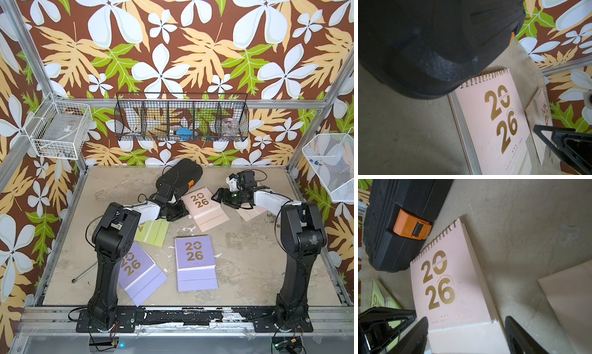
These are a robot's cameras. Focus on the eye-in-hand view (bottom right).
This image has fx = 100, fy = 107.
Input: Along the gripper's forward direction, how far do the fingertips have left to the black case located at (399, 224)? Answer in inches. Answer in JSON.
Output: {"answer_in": 4.0}
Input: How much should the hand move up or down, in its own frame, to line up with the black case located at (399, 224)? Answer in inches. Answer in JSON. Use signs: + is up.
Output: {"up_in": 2.9}
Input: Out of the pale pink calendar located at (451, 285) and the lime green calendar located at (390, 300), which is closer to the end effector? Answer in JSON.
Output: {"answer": "pale pink calendar"}
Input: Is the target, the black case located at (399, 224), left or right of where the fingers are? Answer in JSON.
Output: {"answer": "left"}
